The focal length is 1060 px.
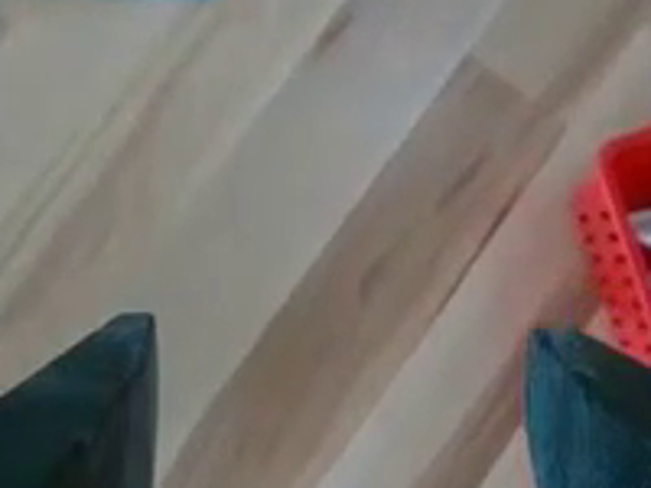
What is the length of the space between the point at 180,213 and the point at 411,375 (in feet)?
0.307

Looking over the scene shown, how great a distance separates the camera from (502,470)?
0.358m

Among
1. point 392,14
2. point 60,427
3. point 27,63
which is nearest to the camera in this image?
point 60,427

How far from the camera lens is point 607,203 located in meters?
0.312

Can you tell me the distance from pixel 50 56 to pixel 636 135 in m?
0.185

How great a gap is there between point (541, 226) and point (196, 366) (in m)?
0.127

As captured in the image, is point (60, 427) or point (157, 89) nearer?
point (60, 427)

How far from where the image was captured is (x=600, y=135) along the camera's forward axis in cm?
37.5

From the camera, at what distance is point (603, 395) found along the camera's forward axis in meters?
0.089

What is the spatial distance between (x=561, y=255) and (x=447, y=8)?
94 millimetres

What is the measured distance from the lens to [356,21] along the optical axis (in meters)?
0.360

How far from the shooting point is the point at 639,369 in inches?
3.78

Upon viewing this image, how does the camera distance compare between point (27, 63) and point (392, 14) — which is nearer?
point (27, 63)

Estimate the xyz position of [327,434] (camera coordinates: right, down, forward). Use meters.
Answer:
(0.000, 0.062, 0.348)

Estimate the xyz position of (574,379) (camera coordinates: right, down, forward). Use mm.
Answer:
(22, 12, 94)

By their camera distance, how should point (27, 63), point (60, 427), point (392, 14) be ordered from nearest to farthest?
point (60, 427) → point (27, 63) → point (392, 14)

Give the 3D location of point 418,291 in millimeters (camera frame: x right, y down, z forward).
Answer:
(30, 15, 357)

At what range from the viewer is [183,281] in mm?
342

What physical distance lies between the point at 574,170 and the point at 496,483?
11.0 centimetres

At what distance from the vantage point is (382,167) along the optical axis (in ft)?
1.174

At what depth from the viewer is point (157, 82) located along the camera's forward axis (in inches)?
13.57

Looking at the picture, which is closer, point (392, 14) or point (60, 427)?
point (60, 427)

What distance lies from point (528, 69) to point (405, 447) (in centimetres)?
13.7
